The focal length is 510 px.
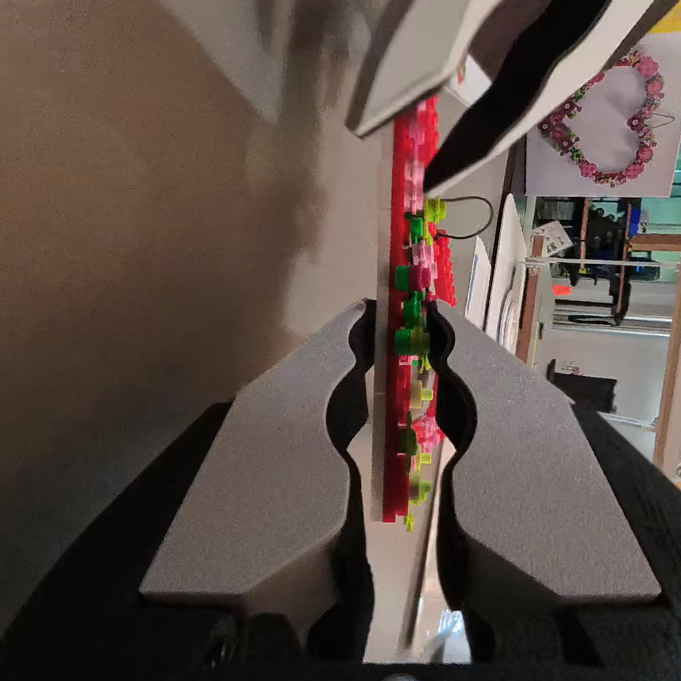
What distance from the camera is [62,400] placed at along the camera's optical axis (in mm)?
100

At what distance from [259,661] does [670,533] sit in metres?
0.056

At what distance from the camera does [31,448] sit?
0.316 ft

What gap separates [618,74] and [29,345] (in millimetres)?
507

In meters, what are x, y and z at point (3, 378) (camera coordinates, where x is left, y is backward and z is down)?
(0.053, -0.091, 0.006)

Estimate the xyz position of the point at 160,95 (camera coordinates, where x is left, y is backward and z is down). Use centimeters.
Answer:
(3.5, -11.3, -5.0)

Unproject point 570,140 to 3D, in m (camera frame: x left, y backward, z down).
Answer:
(-0.227, -0.477, -0.193)

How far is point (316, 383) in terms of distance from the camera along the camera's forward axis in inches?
4.03

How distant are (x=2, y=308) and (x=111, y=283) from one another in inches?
0.80

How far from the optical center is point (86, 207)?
3.97 inches

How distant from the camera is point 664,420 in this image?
0.400 m

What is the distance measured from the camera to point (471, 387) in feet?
0.318

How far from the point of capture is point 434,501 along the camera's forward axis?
326 millimetres

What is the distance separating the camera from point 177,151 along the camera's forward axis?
0.388 ft

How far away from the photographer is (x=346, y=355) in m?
0.110
